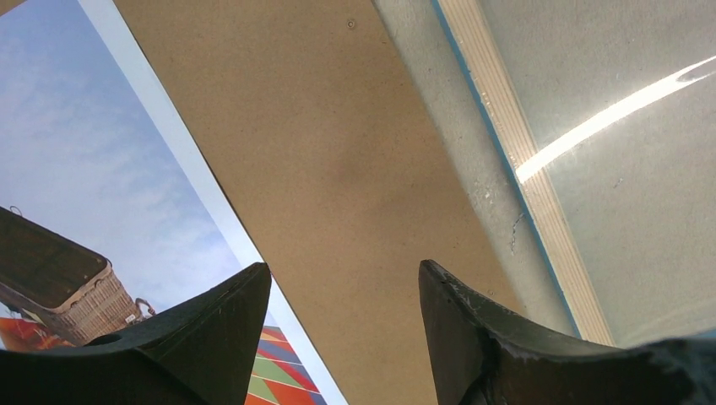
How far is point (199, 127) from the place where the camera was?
207mm

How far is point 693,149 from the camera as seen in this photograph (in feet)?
0.637

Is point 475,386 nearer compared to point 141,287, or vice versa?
point 475,386

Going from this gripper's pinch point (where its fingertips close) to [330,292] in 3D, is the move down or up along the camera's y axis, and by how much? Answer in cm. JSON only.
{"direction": "down", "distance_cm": 3.3}

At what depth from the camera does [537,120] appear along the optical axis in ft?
0.638

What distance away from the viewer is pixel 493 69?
0.186 m

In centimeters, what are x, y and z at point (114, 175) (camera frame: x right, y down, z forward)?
(-15.5, -1.9, 22.3)

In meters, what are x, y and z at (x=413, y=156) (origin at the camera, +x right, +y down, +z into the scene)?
(0.028, -0.028, 0.205)

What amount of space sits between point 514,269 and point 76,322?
32.3cm

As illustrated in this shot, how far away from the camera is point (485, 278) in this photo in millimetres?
233

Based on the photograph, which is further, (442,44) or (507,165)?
(507,165)

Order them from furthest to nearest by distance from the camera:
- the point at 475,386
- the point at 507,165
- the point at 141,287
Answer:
the point at 141,287, the point at 507,165, the point at 475,386

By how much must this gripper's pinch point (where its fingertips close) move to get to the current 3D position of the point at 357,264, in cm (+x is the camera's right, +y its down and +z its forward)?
(0.4, 1.3, 8.7)

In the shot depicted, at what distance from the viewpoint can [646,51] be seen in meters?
0.178

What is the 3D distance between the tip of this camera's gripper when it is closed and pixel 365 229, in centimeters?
7.8

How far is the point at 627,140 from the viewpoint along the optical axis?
0.639 ft

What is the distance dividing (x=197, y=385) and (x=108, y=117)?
192 millimetres

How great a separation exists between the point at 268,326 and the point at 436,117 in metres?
0.184

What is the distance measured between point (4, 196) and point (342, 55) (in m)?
0.240

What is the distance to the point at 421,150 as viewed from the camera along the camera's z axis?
8.02 inches

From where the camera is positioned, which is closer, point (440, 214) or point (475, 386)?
point (475, 386)

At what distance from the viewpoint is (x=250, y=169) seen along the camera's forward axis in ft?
0.706

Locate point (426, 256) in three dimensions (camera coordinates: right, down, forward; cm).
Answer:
(4.0, 3.1, 22.9)

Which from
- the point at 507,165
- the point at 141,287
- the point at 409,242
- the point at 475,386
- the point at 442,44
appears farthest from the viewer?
the point at 141,287

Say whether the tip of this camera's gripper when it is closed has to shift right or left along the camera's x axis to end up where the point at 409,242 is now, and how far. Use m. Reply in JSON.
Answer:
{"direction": "right", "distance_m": 0.036}

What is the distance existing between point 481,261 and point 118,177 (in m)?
0.233

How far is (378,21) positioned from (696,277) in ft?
0.805
